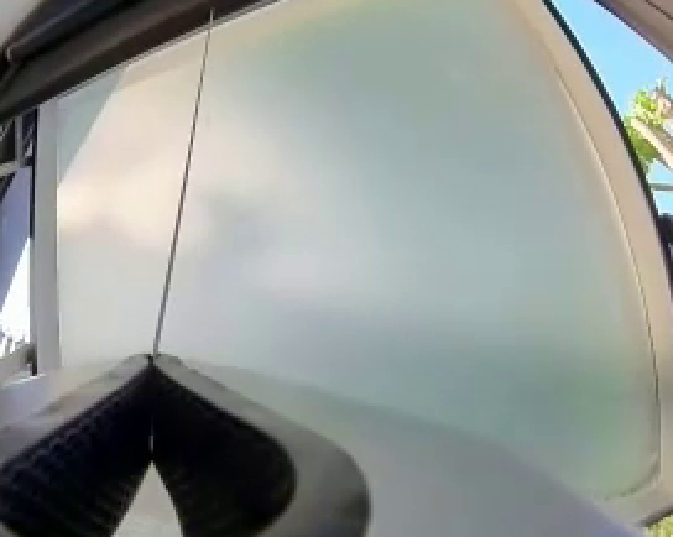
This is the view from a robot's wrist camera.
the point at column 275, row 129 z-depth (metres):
0.478
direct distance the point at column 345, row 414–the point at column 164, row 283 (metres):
0.267
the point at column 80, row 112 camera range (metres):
0.496
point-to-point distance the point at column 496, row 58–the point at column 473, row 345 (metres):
0.337
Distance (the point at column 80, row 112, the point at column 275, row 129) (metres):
0.360
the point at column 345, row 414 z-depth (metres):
0.433
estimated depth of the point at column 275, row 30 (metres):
0.495
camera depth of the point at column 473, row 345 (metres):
0.437
